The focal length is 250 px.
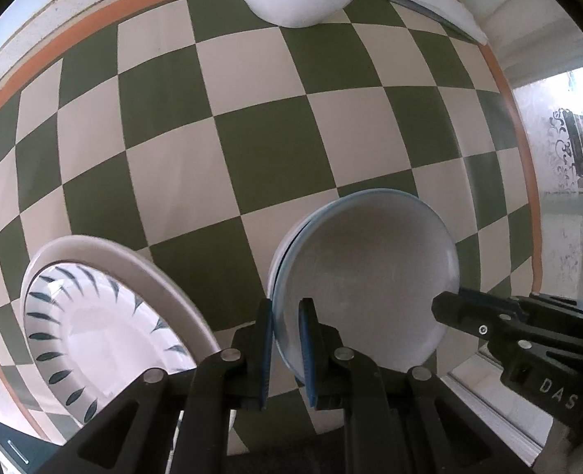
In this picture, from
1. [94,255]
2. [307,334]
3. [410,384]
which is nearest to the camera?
[410,384]

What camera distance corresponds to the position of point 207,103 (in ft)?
0.546

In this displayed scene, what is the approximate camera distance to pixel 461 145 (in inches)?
8.17

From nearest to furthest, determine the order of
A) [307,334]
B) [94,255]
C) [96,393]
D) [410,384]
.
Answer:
[410,384] < [307,334] < [94,255] < [96,393]

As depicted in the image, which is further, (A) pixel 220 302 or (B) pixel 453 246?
(A) pixel 220 302

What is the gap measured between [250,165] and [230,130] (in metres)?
0.031

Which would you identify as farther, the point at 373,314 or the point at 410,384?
the point at 373,314

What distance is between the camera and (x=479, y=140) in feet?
0.697

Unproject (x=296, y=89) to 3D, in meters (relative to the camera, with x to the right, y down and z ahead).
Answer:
(0.005, -0.117, 0.177)

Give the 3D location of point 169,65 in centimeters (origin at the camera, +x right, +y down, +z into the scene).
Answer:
(-10.1, -14.4, 15.6)

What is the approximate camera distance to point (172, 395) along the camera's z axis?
0.061m

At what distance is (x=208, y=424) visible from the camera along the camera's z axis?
0.046 metres

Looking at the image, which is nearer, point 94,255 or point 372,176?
point 94,255

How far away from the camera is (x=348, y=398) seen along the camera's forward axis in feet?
0.205

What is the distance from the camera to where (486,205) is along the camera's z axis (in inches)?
8.64

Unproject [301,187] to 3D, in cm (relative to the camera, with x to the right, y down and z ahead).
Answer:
(0.8, -3.7, 18.4)

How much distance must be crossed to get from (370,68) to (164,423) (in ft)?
0.886

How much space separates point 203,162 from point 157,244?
0.228ft

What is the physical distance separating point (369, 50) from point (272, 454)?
1.394 ft

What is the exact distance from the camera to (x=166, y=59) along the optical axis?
15.5cm

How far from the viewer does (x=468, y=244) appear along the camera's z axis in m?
0.218

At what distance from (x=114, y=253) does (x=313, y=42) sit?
0.744 feet

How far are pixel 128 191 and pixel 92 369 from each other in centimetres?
16.0
